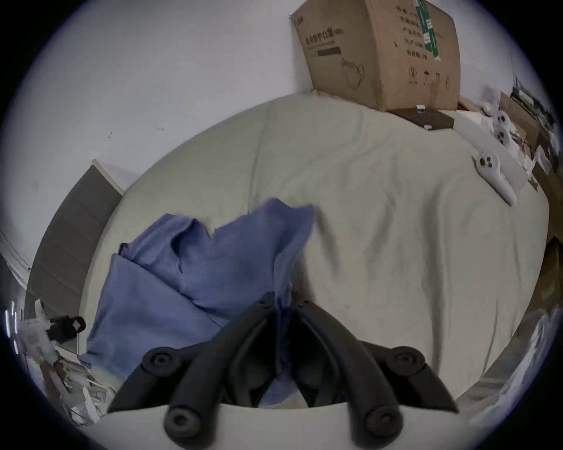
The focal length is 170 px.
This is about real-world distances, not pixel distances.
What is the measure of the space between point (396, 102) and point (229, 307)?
0.673 metres

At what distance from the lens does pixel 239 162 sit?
14.72 inches

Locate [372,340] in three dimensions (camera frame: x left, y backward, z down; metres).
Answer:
(-0.086, -0.117, 0.108)

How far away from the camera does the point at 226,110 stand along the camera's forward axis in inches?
29.95

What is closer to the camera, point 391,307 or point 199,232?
point 391,307

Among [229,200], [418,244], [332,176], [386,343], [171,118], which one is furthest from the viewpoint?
[171,118]

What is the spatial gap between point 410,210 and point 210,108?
3.322 feet

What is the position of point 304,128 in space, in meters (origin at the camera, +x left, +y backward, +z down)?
(-0.061, -0.392, -0.258)

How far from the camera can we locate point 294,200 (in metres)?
0.246

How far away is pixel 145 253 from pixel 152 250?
2.8cm

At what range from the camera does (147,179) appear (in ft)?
2.221

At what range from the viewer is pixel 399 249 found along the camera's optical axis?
0.518ft

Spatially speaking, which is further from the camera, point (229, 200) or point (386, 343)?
point (229, 200)

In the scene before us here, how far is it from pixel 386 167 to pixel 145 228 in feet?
1.889

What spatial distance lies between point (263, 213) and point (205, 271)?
116 millimetres

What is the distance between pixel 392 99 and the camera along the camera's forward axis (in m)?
0.342

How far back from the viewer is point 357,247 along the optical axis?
0.177 meters

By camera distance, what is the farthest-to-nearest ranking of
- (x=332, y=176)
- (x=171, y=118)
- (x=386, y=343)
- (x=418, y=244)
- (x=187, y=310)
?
(x=171, y=118), (x=332, y=176), (x=187, y=310), (x=418, y=244), (x=386, y=343)

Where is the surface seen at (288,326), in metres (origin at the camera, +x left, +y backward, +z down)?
(-0.004, -0.085, 0.058)

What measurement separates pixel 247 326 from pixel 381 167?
0.285m

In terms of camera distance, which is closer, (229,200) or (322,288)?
(322,288)

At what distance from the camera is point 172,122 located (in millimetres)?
712

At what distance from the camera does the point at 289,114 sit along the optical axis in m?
0.497
